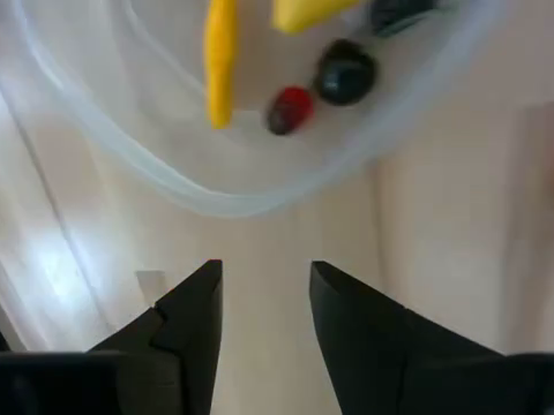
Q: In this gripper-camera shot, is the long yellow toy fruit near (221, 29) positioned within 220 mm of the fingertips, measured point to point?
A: Yes.
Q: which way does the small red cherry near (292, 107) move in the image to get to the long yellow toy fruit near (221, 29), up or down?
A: Up.
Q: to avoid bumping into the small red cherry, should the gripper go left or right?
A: Left.
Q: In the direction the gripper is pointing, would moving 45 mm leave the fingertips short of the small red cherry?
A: Yes.
